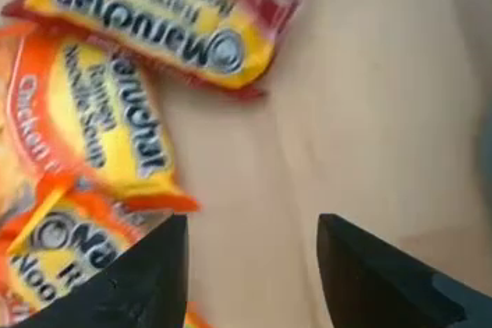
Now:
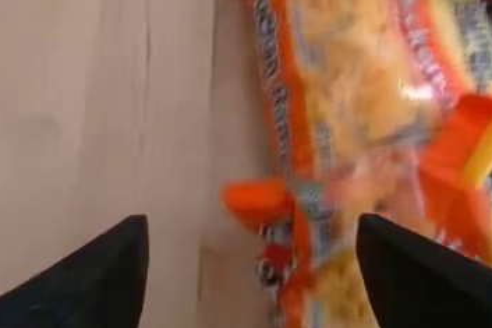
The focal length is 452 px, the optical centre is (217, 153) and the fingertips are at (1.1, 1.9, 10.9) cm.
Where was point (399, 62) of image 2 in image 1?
[10, 153]
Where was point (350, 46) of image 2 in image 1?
out of view
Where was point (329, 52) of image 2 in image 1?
out of view
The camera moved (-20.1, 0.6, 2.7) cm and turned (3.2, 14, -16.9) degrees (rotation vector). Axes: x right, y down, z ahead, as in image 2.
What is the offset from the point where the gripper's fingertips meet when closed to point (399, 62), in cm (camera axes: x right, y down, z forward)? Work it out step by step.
Same point in image 1: (10, 153)
Lens distortion: small
Corrected for the turn = (10, 153) rotated by (-3.2, -14, 16.9) degrees = (-134, 92)
Disparity in x = -134 - 399 = -533 px
Pixels from centre = -134 - 217 = -351 px
Depth = (focal length * move right - pixels from centre * move ahead) / disparity = (452 * (-20.1) - (-351) * 2.7) / (-533) = (-9085.2 - (-947.7)) / (-533) = -8137.5 / (-533) = 15.3 cm
Right of the camera = (x - centre x) * depth / focal length = (399 - 217) * 15.3 / 452 = 6.2 cm
Down from the camera = (y - centre y) * depth / focal length = (62 - 153) * 15.3 / 452 = -3.1 cm
Offset = (right, down, depth) - fingertips = (6.2, -3.1, 15.3) - (1.1, 1.9, 10.9) = (5.1, -5.0, 4.4) cm
Between the fingers? no
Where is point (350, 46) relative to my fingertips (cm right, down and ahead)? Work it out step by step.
Same point in image 1: out of view, so can't triangulate
Depth by eye: about 15.0 cm
Right of the camera = (x - centre x) * depth / focal length = (350 - 217) * 15.0 / 452 = 4.4 cm
Down from the camera = (y - centre y) * depth / focal length = (46 - 153) * 15.0 / 452 = -3.6 cm
Offset = (right, down, depth) - fingertips = (4.4, -3.6, 15.0) - (1.1, 1.9, 10.9) = (3.3, -5.5, 4.1) cm
Between the fingers? no
